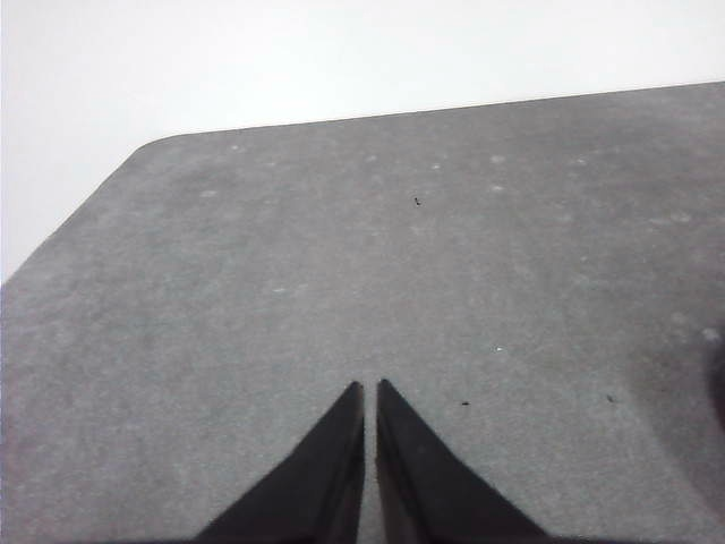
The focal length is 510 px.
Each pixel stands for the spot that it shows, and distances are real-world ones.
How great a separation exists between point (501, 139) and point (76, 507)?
0.52 metres

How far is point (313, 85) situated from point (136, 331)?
453 mm

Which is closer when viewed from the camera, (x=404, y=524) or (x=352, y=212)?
(x=404, y=524)

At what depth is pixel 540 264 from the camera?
374mm

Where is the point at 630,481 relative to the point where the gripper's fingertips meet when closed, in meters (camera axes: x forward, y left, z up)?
(0.103, -0.112, -0.061)

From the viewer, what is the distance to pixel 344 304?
354mm

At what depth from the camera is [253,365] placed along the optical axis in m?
0.31

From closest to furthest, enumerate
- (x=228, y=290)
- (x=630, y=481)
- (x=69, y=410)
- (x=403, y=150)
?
(x=630, y=481) → (x=69, y=410) → (x=228, y=290) → (x=403, y=150)

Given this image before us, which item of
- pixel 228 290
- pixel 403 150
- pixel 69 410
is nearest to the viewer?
pixel 69 410

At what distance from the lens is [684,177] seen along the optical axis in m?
0.47

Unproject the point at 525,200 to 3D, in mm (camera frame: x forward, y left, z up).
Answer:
(462, -138, 65)

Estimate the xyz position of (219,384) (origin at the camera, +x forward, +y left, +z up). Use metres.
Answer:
(0.299, 0.088, -0.065)

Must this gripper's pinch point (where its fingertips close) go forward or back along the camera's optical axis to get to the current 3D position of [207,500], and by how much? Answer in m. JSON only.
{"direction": "forward", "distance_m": 0.113}

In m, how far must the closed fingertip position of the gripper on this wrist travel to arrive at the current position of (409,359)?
0.18

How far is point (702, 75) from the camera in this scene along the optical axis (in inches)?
28.13

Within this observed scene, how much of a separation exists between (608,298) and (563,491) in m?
0.15

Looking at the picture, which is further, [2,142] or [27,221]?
[27,221]

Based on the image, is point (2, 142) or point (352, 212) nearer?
point (352, 212)

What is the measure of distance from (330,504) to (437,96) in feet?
2.27

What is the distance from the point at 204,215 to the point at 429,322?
0.887 ft

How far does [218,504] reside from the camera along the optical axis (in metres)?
0.23

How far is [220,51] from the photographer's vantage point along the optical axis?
0.66 m

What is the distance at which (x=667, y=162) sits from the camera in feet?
1.64

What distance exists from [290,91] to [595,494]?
0.61 m

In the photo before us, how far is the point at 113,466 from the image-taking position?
0.842ft

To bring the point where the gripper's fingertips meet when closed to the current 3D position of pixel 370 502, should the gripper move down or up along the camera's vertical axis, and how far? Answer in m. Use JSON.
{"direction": "down", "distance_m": 0.072}

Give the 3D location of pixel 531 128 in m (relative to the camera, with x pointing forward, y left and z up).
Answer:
(0.616, -0.192, 0.172)
